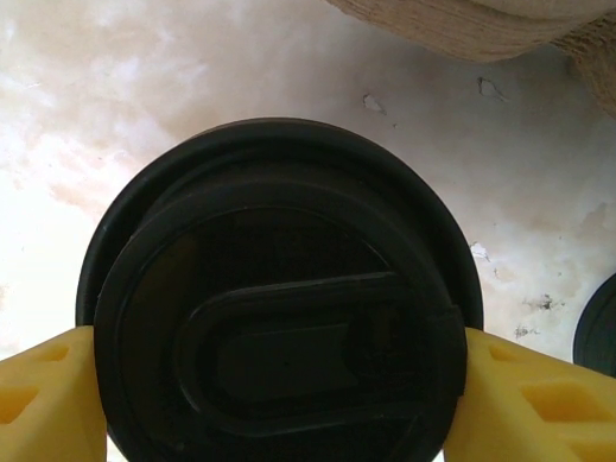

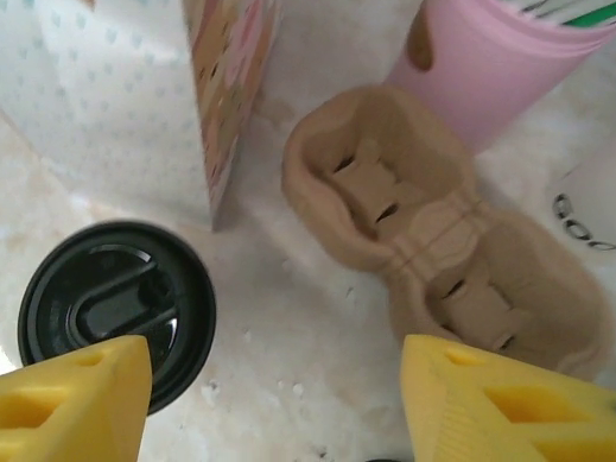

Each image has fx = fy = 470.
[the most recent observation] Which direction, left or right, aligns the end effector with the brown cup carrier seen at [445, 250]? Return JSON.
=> {"estimate": "right"}
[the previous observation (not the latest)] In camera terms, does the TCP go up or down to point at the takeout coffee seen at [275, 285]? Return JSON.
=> {"estimate": "up"}
